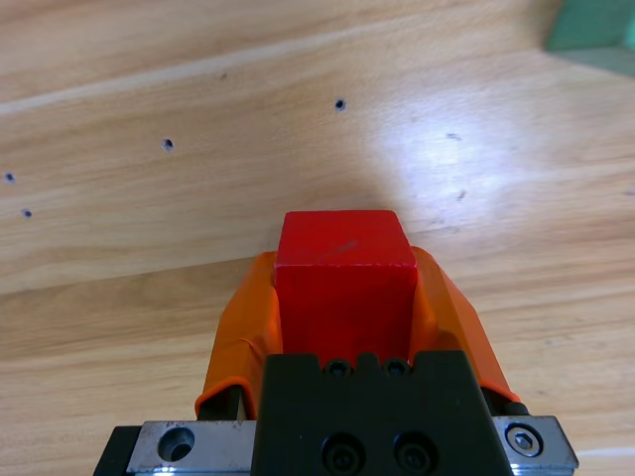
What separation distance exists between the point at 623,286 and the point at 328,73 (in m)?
0.152

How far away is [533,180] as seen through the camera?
14.9cm

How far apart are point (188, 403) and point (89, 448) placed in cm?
7.3

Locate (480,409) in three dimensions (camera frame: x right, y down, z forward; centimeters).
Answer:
(2.8, 2.9, 6.6)

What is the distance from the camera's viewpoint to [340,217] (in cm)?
13.6

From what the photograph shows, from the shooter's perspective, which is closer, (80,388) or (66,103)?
(66,103)

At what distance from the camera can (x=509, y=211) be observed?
0.154 m

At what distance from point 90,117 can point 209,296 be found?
8.6 cm

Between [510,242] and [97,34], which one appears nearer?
[97,34]

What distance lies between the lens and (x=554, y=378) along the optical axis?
0.611 feet

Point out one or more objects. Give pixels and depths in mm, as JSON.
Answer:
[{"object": "red cube", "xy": [343, 279], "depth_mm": 110}]

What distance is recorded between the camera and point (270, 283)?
11.6cm

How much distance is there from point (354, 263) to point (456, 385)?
45 millimetres

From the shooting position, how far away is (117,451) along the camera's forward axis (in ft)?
0.238

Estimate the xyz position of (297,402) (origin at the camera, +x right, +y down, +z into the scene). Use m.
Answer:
(-0.003, 0.028, 0.068)

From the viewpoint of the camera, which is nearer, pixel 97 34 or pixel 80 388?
pixel 97 34

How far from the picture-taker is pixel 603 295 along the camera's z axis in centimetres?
16.7

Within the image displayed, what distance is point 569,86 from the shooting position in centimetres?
13.5
